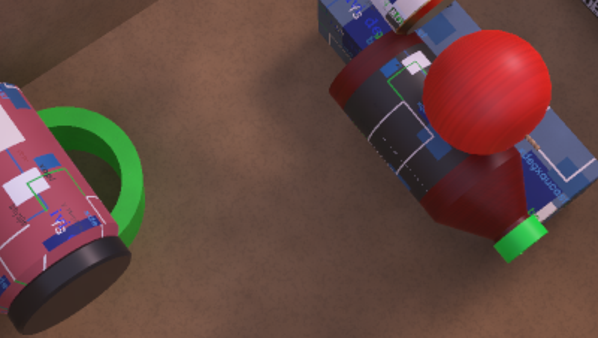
### What's the z-distance of the bottle near (425,154) from the camera in m?
Roughly 0.667m.

### How far away from the viewer does the point at (269,154) sit in m?
Roughly 0.787m.

### How far off is the point at (362,26) from whoever took this picture in m?
Roughly 0.748m.

### How far away from the viewer does the point at (269,335) sit in m?
Roughly 0.748m.

### How far away does the point at (540,260) sit from the point where this was shot in m?
Roughly 0.782m.

### What's the distance from my viewpoint to the point at (201,204) in m?
Roughly 0.771m.

### what's the real distance the bottle near (425,154) to the point at (287,147)
Answer in m.
Roughly 0.148m.

### How far apart are the point at (269,335) and the point at (540,260) in real space, point to point in m?
Roughly 0.191m.

